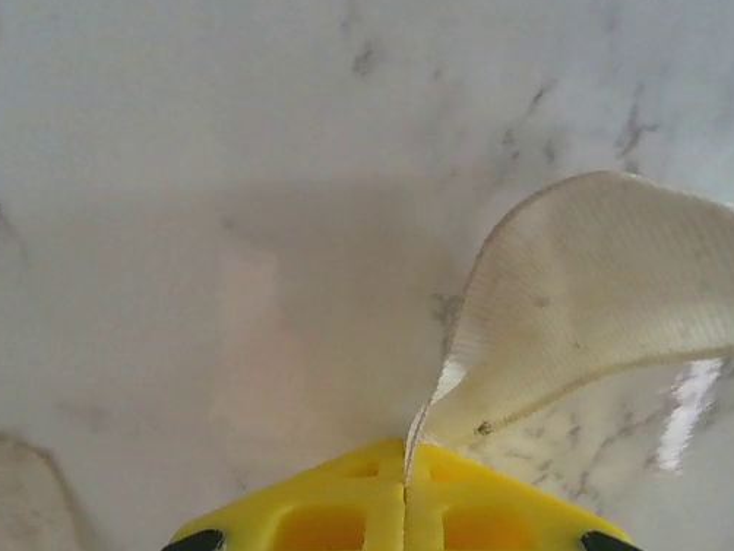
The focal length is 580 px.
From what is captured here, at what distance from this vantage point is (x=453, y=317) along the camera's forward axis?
0.083 m

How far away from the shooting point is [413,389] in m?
0.090

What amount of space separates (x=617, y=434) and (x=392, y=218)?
0.051 metres

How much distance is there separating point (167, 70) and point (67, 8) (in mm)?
13

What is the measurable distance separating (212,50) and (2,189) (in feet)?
0.123

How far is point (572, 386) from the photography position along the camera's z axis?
8.5cm

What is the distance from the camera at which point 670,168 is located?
2.72 inches

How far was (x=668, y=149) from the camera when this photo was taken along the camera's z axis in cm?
6.8

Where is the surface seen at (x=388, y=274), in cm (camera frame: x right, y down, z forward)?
(0.3, 0.0, 8.1)

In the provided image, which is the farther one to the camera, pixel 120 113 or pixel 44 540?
pixel 44 540

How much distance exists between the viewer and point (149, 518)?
0.111 metres

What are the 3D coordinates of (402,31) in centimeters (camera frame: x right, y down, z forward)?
(0.4, -2.8, 6.6)

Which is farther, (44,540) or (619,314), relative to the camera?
(44,540)

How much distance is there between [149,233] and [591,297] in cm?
6.2

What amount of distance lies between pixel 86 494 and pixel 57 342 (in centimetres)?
3.4

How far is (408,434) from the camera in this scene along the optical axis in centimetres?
9.1

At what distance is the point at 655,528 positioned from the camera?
99 millimetres

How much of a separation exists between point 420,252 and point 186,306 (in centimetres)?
3.6

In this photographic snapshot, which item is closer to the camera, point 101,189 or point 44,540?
point 101,189

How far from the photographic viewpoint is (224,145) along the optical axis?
0.075 metres

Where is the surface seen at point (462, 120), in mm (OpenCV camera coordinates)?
(12, -19, 70)
